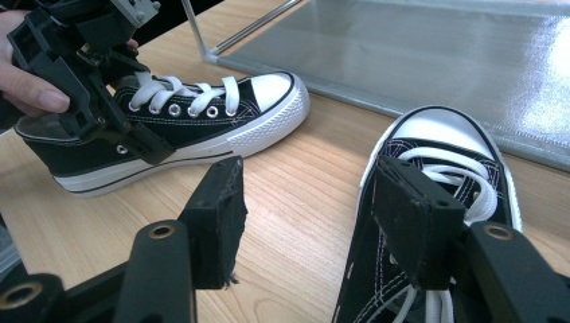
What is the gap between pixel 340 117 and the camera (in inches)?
11.45

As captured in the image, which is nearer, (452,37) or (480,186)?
(480,186)

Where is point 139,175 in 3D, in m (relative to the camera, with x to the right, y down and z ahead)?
(-0.140, 0.014, 0.280)

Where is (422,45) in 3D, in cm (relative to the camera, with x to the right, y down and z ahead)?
(16.5, -13.9, 34.8)

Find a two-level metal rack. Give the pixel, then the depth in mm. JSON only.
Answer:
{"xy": [417, 47], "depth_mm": 345}

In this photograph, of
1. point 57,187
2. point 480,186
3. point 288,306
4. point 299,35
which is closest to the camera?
point 480,186

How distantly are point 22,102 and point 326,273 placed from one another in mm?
262

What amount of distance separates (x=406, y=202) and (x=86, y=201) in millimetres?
300

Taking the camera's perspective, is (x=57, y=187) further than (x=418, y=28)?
No

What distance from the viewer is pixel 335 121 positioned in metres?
0.288

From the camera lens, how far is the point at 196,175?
27.3 centimetres

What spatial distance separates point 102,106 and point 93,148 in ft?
0.176

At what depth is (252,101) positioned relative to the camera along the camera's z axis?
0.861 ft

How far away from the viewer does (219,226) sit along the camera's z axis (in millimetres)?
72

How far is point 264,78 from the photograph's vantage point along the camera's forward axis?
278 mm

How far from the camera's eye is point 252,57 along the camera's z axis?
40.5 centimetres

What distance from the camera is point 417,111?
21.3cm

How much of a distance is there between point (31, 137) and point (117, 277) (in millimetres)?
258
